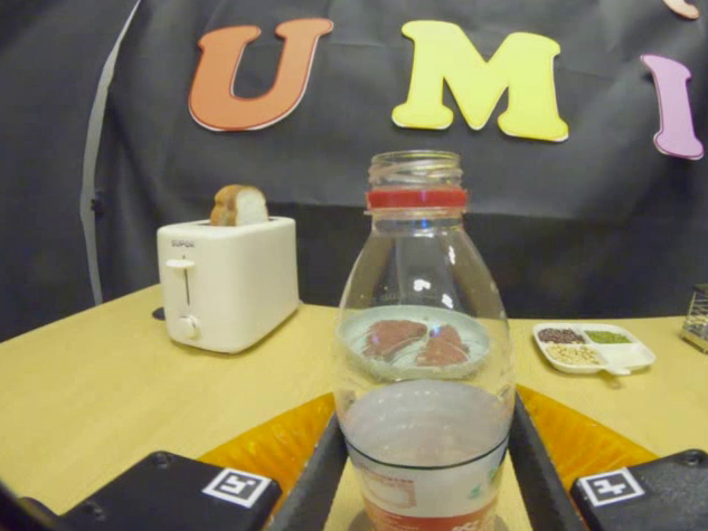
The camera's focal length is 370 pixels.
**Question:** What's the distance to pixel 241,263 from the camera position?
**Answer:** About 400 mm

**Question:** Find the distance between the bottle seen at 424,363 and the camera.
**Answer:** About 95 mm

**Question:** Distance, the bottle seen at 424,363 to pixel 692,461?
**Answer:** About 85 mm

**Question:** Identify whichever of pixel 554,148 and pixel 692,461 lies farther from the camera.
**Answer:** Pixel 554,148

**Question:** Which of pixel 283,350 and pixel 260,387 is at the greater distance from the camera?
**Answer:** Pixel 283,350

**Question:** Which is closer to the camera if you compare pixel 662,44 and pixel 388,413?
**Answer:** Pixel 388,413

**Question:** Distance between pixel 662,44 and pixel 388,413 please
**Answer:** About 1041 mm

